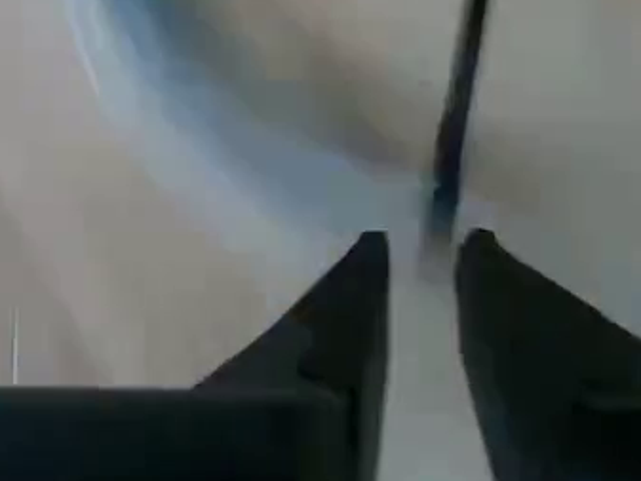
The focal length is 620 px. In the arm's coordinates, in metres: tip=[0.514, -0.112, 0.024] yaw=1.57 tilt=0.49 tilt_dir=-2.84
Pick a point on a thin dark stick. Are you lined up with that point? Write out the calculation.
Thin dark stick: pixel (453, 128)
Where the gripper would land: (427, 253)
Gap right in the image ≈ 0.007 m
Gap up in the image ≈ 0.027 m
Image right, in the arm's axes = (cos(yaw), sin(yaw)) = (cos(1.57), sin(1.57)) = (0.001, 1.000)
Image up, in the arm's axes = (-sin(yaw), cos(yaw)) = (-1.000, 0.001)
Move = gap right × image right + gap up × image up = 0.007 × (0.001, 1.000) + 0.027 × (-1.000, 0.001) = (-0.027, 0.007) m
Goal = tip + move = (0.514, -0.112) + (-0.027, 0.007) = (0.487, -0.105) m
Length of the move = √((-0.027)² + 0.007²) = 0.028 m
Lined up (within 0.02 m)? 0.028 ≥ 0.02, so no
